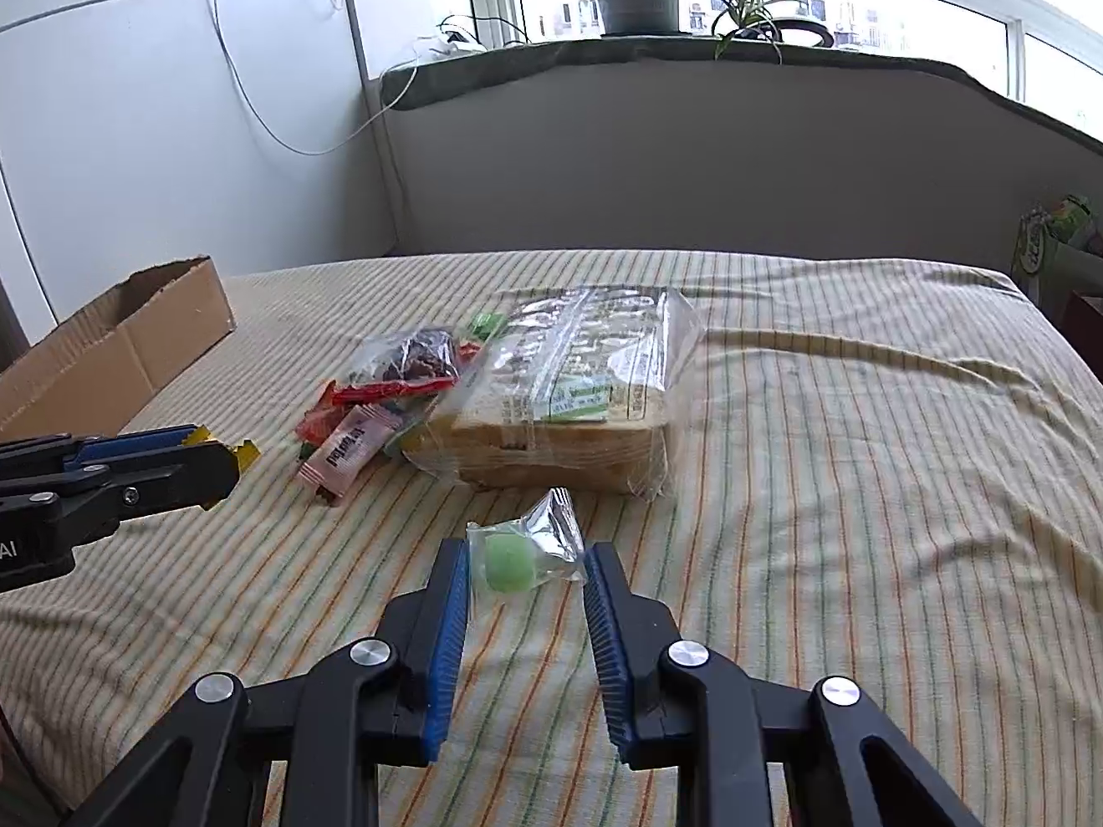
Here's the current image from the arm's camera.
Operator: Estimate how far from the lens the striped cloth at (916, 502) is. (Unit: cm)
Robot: 15.1 cm
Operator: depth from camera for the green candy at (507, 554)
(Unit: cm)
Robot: 11.2 cm
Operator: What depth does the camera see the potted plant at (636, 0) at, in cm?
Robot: 56.9 cm
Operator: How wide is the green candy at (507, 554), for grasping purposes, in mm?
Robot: 12 mm
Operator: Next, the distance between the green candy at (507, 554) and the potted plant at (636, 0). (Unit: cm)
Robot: 83.0 cm
